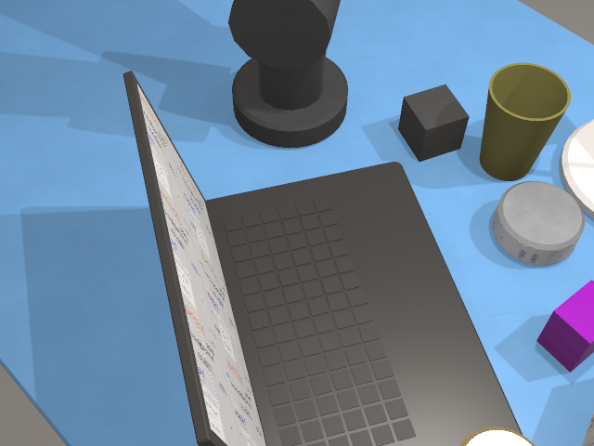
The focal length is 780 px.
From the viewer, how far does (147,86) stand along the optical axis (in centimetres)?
91.6

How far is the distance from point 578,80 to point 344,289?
413 millimetres

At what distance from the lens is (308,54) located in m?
0.757

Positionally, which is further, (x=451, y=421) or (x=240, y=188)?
(x=240, y=188)

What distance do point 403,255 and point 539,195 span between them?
152 mm

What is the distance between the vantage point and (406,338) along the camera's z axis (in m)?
0.717

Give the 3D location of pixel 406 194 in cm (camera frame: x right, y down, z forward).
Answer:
(11.4, -2.9, 81.3)

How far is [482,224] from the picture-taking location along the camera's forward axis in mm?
807

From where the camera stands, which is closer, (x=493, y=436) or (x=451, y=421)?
(x=493, y=436)

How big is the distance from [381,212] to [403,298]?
0.102 m

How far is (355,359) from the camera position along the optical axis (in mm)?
704

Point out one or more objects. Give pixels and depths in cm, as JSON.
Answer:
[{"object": "cup", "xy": [512, 132], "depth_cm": 76.8}, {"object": "laptop", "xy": [314, 308], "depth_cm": 73.3}]

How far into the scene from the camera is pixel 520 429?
67.0 centimetres

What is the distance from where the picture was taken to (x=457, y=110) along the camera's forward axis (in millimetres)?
829

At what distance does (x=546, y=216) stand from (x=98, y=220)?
450 millimetres

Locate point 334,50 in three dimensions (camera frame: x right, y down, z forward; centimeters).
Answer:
(4.6, -21.0, 95.5)

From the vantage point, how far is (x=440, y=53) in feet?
3.130
